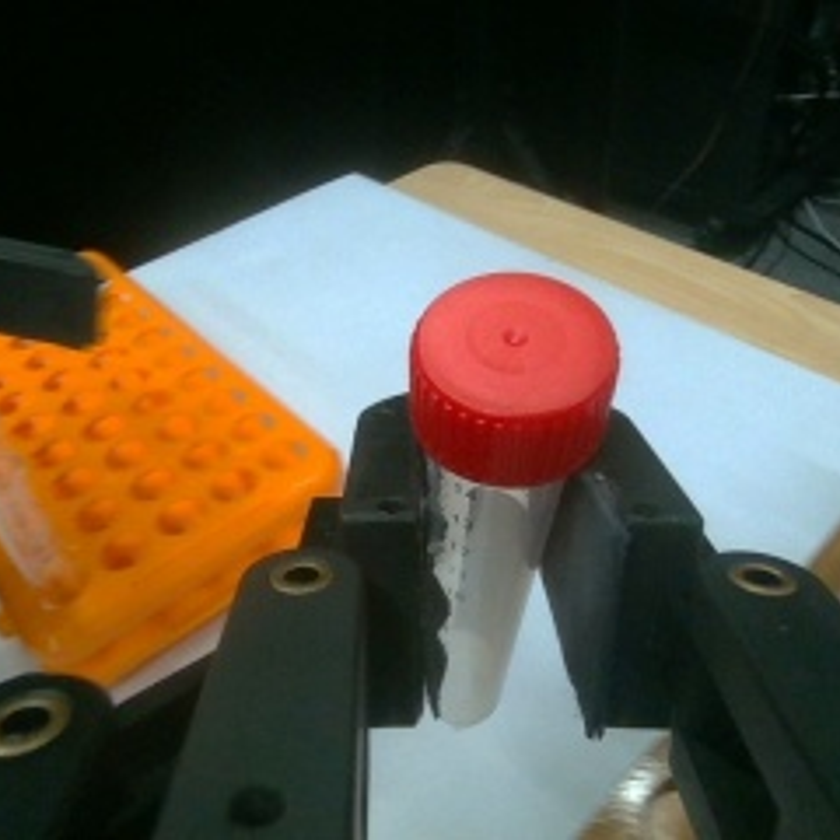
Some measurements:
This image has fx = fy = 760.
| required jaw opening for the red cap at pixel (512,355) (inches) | 0.8 |
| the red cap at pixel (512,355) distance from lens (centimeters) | 7.4 |
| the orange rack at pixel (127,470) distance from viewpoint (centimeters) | 29.0 |
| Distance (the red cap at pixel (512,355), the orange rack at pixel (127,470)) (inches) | 9.8 |
